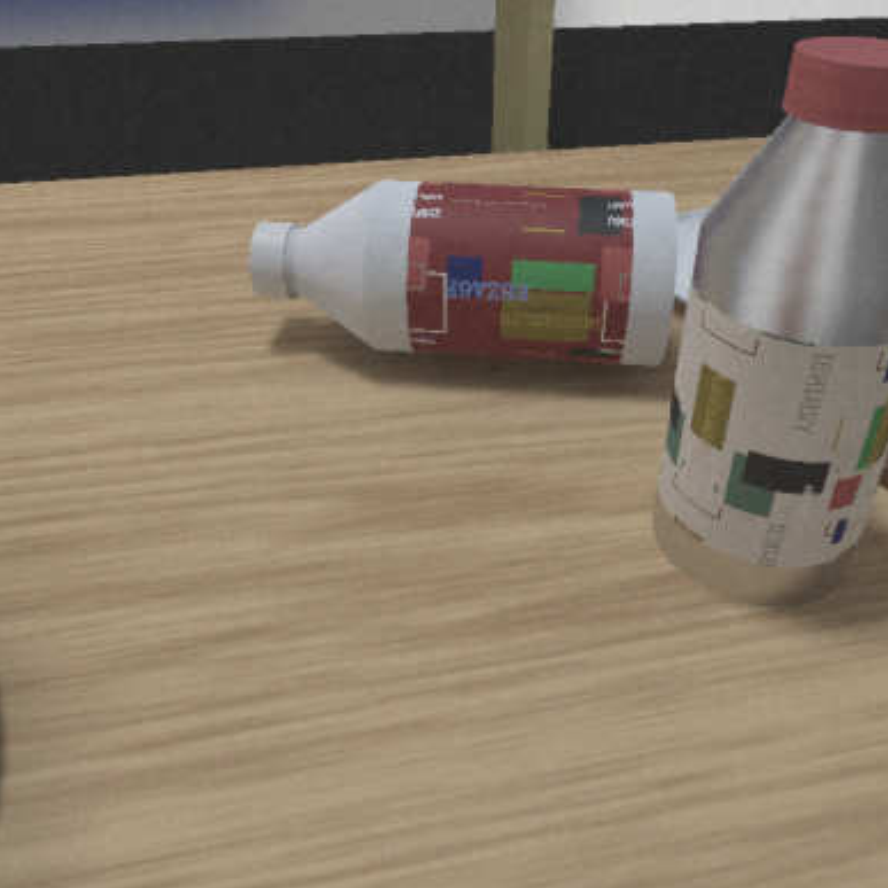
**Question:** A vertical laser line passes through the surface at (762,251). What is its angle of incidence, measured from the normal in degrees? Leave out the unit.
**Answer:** 60

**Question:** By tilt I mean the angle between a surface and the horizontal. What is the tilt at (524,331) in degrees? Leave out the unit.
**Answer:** 76

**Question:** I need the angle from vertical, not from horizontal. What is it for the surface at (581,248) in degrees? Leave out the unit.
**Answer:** 43

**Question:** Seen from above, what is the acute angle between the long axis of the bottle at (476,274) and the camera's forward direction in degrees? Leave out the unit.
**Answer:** 82

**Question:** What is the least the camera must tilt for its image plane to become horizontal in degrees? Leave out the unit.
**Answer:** 52

